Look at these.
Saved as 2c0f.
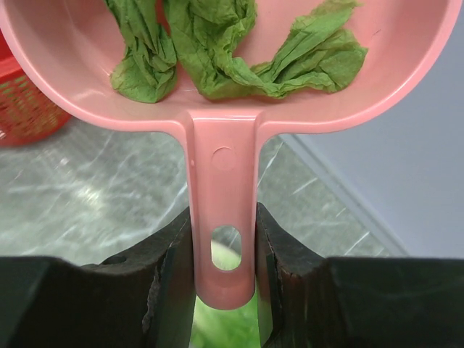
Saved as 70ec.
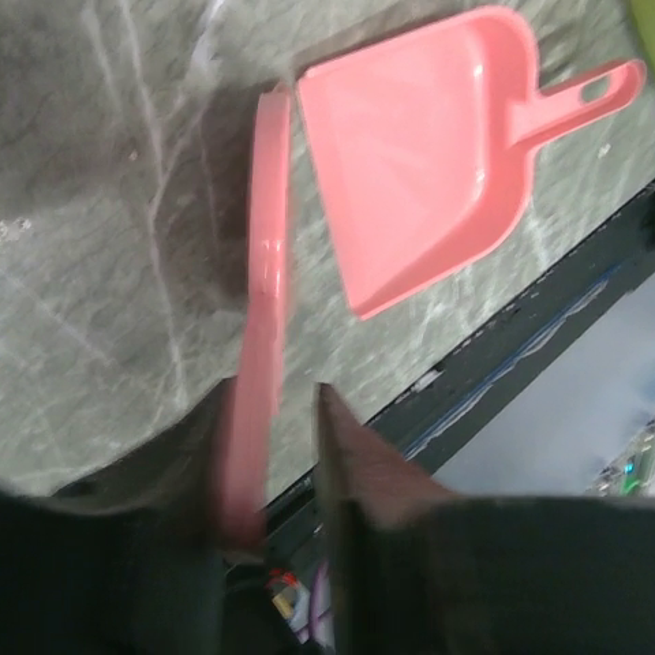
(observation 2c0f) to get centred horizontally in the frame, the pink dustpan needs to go right.
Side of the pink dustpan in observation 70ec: right.
